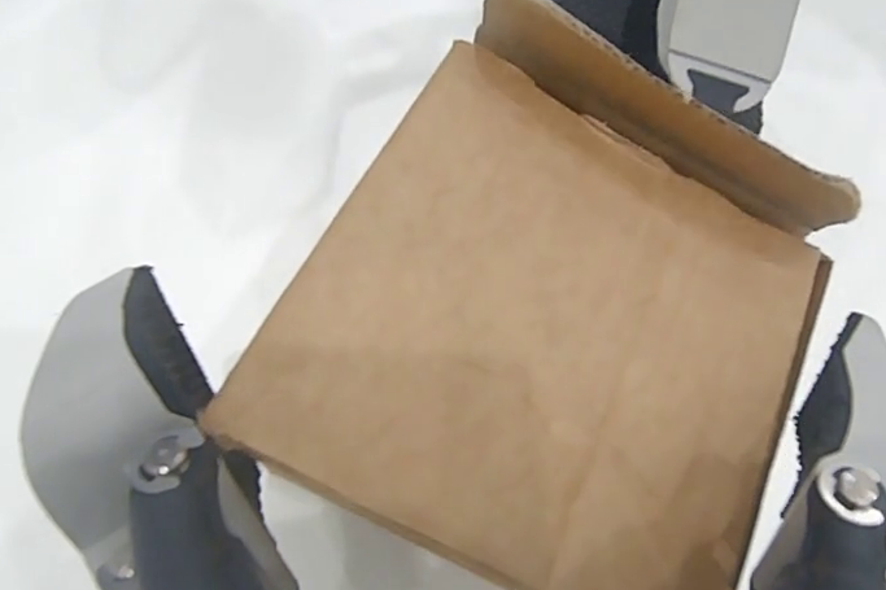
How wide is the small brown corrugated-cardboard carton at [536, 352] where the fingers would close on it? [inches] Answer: 3.1in
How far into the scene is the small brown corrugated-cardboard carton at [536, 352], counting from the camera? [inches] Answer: 3.8in
